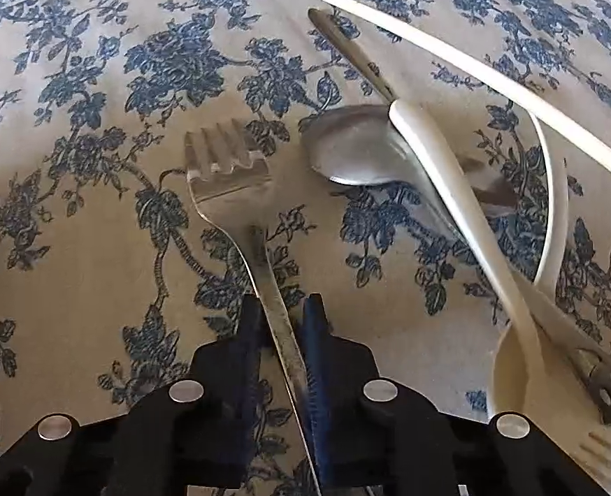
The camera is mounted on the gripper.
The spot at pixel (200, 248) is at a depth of 14.3 centimetres.
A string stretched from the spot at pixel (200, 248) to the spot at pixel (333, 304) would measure 4.8 centimetres.
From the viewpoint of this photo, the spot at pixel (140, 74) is 17.7 centimetres away.
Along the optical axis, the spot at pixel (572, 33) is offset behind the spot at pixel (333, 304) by 7.0 centimetres.
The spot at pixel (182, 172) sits 15.5 centimetres from the camera.
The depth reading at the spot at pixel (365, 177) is 14.5 centimetres.
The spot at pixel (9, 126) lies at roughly 16.4 centimetres from the camera.
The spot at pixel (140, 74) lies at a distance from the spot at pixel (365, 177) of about 11.7 centimetres.
